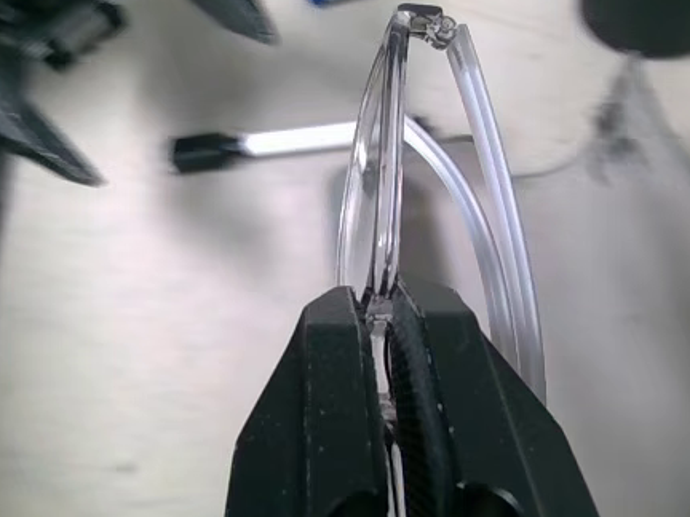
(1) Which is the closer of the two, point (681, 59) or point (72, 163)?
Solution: point (72, 163)
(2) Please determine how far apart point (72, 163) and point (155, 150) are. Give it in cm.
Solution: 9.6
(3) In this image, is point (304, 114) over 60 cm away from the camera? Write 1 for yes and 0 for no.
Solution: 0
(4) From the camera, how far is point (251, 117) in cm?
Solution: 27.4
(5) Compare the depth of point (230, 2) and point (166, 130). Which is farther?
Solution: point (166, 130)
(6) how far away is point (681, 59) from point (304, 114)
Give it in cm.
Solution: 14.5
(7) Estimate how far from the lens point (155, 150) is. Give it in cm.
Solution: 27.7
